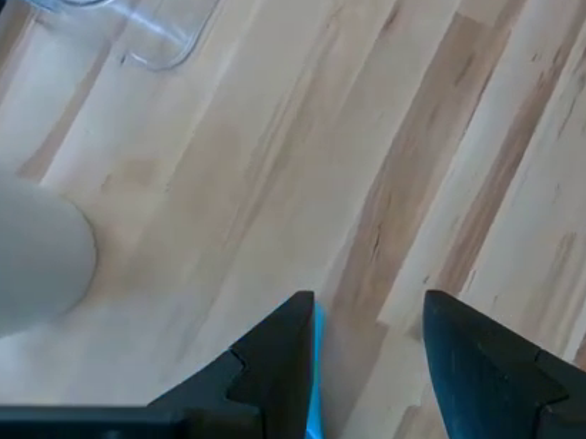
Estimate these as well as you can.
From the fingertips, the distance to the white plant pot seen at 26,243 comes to 21.9 cm.
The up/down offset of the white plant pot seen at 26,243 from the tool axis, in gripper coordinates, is 3.2 cm down.
